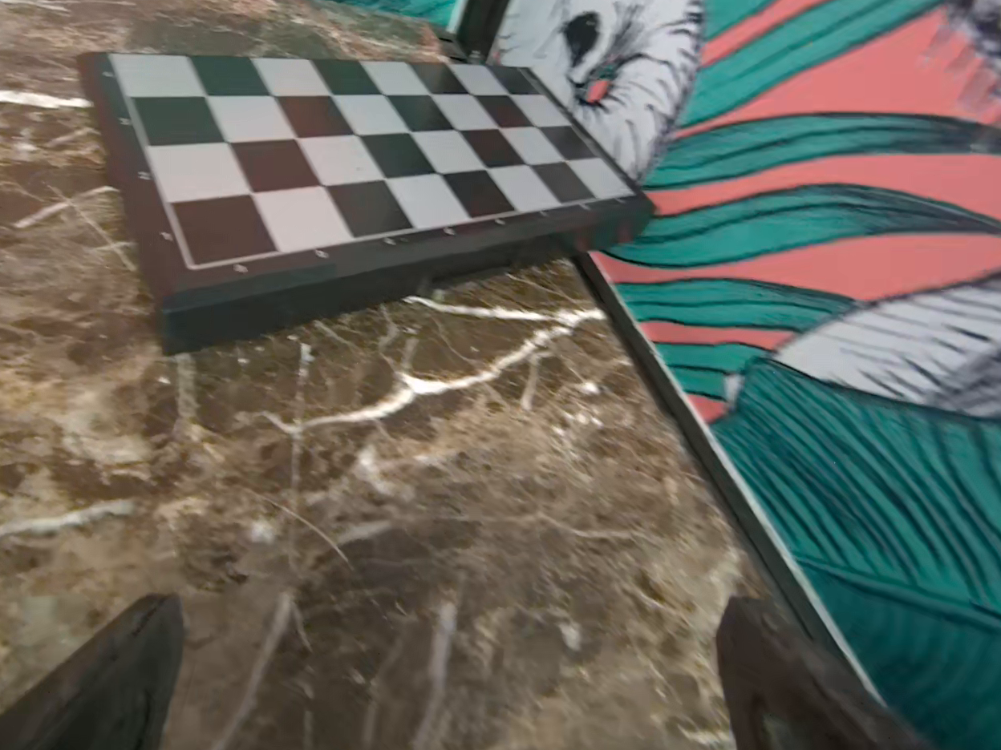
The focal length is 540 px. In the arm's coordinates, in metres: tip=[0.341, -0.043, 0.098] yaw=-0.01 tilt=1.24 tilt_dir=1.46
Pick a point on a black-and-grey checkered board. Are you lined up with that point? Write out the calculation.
Black-and-grey checkered board: pixel (301, 155)
Going straight down, the gripper lands at: (358, 714)
Gap right in the image: about -0.059 m
Gap up in the image: about 0.192 m
Image right, in the arm's axes = (cos(yaw), sin(yaw)) = (cos(-0.01), sin(-0.01)) = (1.000, -0.010)
Image up, in the arm's axes = (-sin(yaw), cos(yaw)) = (0.010, 1.000)
Move = gap right * image right + gap up * image up = -0.059 * (1.000, -0.010) + 0.192 * (0.010, 1.000) = (-0.057, 0.193) m
Goal = tip + move = (0.341, -0.043) + (-0.057, 0.193) = (0.284, 0.150) m
Distance to move = sqrt((-0.057)^2 + 0.193^2) = 0.201 m
Lined up (within 0.02 m)? 0.201 >= 0.02, so no
